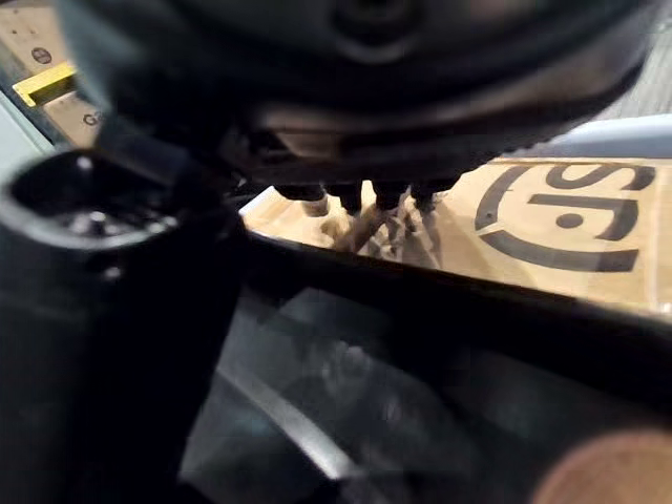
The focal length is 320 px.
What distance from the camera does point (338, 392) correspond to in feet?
0.372

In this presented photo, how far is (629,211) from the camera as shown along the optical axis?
0.114m

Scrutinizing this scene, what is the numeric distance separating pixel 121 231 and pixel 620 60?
0.279 ft

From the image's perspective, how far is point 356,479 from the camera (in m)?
0.093

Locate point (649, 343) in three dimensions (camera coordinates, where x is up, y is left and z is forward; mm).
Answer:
(-22, -78, 80)

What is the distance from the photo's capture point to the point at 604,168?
0.133 meters

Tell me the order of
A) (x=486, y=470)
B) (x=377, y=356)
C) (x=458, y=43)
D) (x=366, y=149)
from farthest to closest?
(x=377, y=356), (x=486, y=470), (x=366, y=149), (x=458, y=43)

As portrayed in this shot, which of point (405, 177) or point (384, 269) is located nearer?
point (405, 177)

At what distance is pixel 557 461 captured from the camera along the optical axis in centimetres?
8.1

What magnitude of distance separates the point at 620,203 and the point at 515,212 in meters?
0.035

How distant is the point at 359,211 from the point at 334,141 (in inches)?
3.33

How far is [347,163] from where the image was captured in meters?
0.067

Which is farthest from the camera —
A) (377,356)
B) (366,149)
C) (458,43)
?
(377,356)

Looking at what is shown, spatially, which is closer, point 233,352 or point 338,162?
point 338,162

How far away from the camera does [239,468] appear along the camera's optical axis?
10.4cm

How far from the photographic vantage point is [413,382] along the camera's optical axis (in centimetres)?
10.8

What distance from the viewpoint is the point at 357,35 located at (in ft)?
0.138

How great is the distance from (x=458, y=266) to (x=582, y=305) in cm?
4.3

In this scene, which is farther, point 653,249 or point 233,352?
point 233,352

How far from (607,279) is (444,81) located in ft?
0.307

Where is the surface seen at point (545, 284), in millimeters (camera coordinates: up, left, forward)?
(-9, -69, 108)

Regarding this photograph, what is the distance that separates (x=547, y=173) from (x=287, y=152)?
0.421 feet

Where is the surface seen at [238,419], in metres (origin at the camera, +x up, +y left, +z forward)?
(-0.059, 0.038, 0.117)
